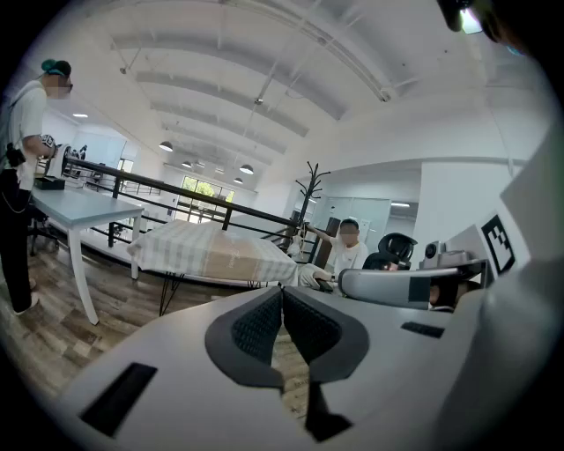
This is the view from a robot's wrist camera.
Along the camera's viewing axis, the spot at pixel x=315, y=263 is 2.14m out.
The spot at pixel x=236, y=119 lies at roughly 3.33m from the camera.
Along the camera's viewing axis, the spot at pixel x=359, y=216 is 3.39m out.
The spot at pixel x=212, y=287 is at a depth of 1.35m.
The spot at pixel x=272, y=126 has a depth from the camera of 3.39m.
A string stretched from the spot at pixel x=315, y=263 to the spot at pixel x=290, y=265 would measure 1.37m.
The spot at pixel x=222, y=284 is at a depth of 1.48m.
